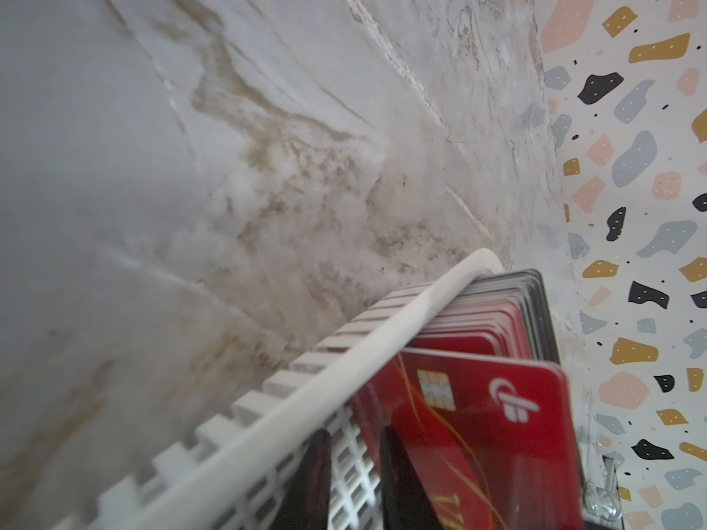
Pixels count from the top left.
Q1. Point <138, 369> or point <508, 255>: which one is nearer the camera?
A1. Point <138, 369> is nearer.

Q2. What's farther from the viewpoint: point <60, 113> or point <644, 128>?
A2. Farther: point <644, 128>

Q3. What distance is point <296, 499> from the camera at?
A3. Estimated at 6.4 cm.

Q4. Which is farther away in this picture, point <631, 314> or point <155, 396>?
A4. Point <631, 314>.

